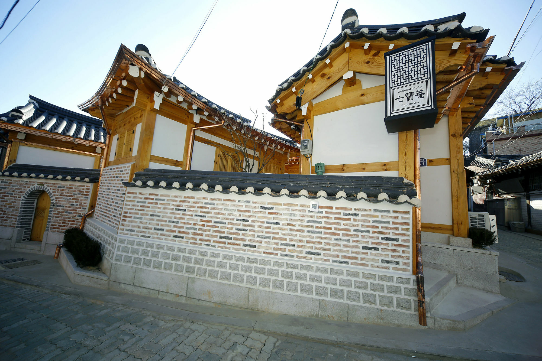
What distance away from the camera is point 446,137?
19.1 feet

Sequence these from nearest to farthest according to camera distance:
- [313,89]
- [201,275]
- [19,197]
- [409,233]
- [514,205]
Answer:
[409,233]
[201,275]
[313,89]
[19,197]
[514,205]

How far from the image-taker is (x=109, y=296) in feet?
13.7

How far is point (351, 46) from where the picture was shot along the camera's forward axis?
4664mm

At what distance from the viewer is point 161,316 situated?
3537mm

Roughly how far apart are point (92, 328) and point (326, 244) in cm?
382

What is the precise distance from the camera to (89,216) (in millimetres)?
7215

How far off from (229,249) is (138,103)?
4.65 m

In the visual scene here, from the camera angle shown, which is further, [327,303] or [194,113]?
[194,113]

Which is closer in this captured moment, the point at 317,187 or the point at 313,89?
the point at 317,187

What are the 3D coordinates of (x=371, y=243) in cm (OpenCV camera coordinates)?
(160, 100, 333)

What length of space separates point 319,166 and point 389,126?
165 centimetres

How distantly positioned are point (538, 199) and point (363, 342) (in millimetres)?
15688

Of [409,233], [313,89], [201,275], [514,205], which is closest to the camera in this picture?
[409,233]

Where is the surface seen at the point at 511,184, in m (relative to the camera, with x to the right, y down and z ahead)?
(15.16, 0.27, 13.23)

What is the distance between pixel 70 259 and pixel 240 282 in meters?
5.12

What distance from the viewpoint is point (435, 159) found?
5832 millimetres

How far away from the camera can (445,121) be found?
19.3ft

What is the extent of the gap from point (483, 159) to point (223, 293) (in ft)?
69.8

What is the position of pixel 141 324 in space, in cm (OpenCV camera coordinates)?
(-204, 227, 329)

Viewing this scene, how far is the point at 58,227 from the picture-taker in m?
7.34

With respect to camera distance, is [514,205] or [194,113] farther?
[514,205]

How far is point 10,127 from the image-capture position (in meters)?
7.83
